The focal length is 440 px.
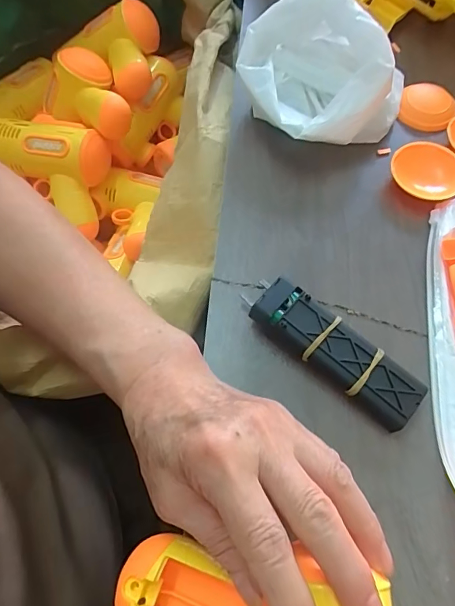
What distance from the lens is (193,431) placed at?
187 mm

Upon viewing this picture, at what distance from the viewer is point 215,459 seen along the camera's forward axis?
17.5cm

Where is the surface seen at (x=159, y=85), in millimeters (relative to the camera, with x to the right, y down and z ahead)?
(-79, -255, 511)

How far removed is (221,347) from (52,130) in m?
0.316

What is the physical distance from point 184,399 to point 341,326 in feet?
0.353

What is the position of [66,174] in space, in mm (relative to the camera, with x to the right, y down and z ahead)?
(-167, -134, 456)

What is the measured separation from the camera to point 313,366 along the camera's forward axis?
0.273 m

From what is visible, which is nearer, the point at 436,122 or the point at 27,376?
the point at 27,376

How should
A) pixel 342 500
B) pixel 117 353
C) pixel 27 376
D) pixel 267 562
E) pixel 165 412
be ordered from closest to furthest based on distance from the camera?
pixel 267 562
pixel 342 500
pixel 165 412
pixel 117 353
pixel 27 376

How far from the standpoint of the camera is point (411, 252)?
30.6cm

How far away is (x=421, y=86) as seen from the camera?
1.208 feet

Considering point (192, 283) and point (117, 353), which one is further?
point (192, 283)

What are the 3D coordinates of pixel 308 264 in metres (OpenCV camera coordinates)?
(0.057, -0.027, 0.305)

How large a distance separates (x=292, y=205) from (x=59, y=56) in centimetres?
32.9

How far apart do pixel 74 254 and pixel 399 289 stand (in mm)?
210

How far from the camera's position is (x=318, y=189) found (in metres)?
0.335

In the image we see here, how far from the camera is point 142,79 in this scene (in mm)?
484

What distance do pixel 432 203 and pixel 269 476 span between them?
0.793 feet

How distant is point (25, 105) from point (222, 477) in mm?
526

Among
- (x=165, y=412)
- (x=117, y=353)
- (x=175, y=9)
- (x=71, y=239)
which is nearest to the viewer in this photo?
(x=165, y=412)

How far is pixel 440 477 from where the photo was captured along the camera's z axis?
9.58 inches

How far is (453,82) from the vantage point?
0.395 m

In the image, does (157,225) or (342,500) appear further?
(157,225)
